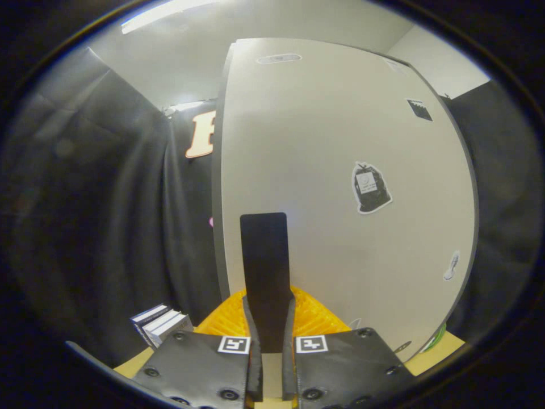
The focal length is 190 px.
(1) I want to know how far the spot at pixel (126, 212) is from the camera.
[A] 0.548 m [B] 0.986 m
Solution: [A] 0.548 m
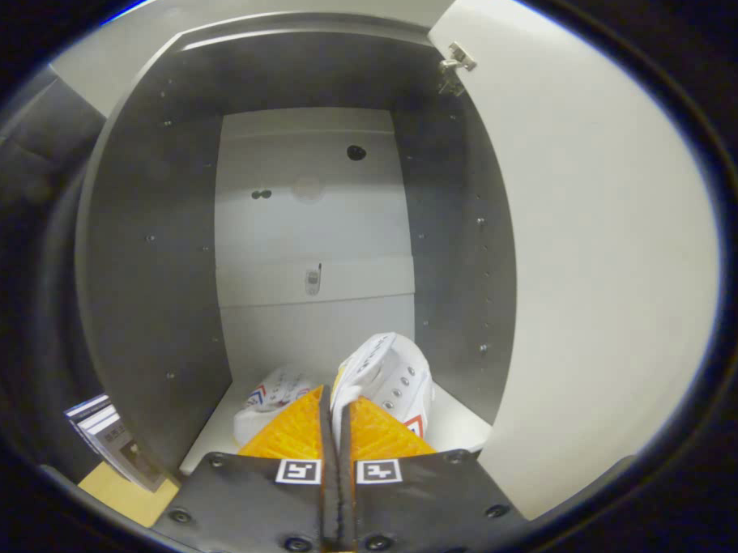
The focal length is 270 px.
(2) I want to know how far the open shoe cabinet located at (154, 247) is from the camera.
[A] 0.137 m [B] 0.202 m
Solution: [B] 0.202 m
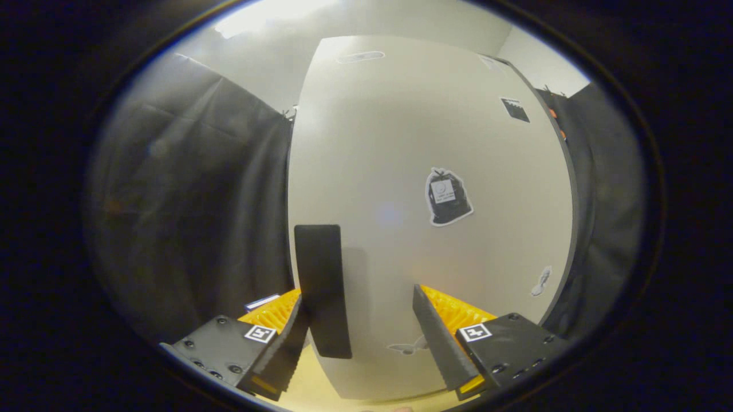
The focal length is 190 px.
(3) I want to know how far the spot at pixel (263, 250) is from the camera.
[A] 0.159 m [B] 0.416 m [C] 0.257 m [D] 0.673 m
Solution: [D] 0.673 m
